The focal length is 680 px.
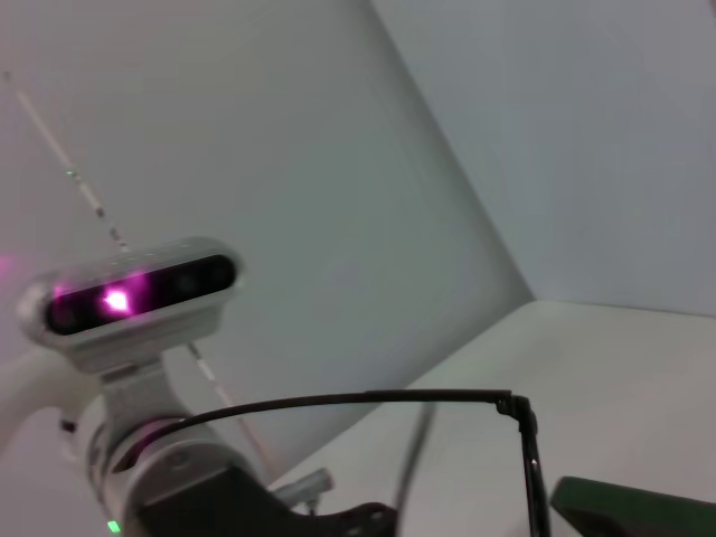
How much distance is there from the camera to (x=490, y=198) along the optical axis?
2.653 ft

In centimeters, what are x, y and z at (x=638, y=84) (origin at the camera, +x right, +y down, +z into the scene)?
(21.0, -14.3, 52.7)

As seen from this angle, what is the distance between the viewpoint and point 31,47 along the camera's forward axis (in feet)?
2.083

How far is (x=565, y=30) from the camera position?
1.829 ft

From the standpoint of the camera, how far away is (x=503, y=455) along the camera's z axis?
0.568 m

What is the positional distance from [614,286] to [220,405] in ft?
1.386

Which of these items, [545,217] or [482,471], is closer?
[482,471]

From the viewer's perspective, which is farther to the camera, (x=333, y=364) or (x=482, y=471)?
(x=333, y=364)

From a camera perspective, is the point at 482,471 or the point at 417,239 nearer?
the point at 482,471

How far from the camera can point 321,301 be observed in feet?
2.427

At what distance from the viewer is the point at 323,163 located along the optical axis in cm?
74.0

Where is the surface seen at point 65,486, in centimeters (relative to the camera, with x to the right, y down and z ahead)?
(-28.1, 20.2, 64.1)

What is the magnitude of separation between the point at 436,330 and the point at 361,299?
0.343 feet

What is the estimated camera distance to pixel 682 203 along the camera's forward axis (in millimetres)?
559

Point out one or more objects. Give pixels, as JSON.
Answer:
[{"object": "case", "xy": [637, 502]}]

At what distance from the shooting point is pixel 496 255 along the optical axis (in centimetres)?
83.7

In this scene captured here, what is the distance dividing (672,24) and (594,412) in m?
0.302

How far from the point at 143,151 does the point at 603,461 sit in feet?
1.627
